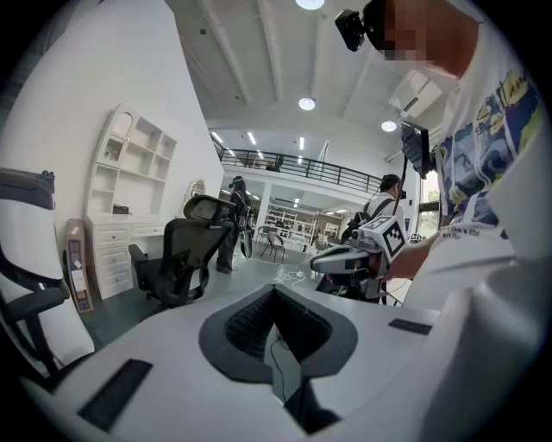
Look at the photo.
[request] How far is the chair at 177,255 located from pixel 300,273?
[reply] 2.54 m.
[request] What is the depth value of the chair at 177,255?
[reply] 0.66 m.
[request] Give me the depth of pixel 265,276.
[reply] 2.25 m.
[request] Can you tell if pixel 327,125 is closer to the camera than pixel 246,214? Write 1 for yes and 0 for no.
[reply] 0
[request] distance camera pixel 360,136
[reply] 4.53 m.
[request] What's the depth to pixel 300,273?
[reply] 2.71 m.
[request] does pixel 312,137 sit closer to the lens than pixel 223,262 does
Write 1 for yes and 0 for no.
[reply] 0
[request] Judging from the image, how far is pixel 265,276 from pixel 223,262?
[reply] 0.78 m.
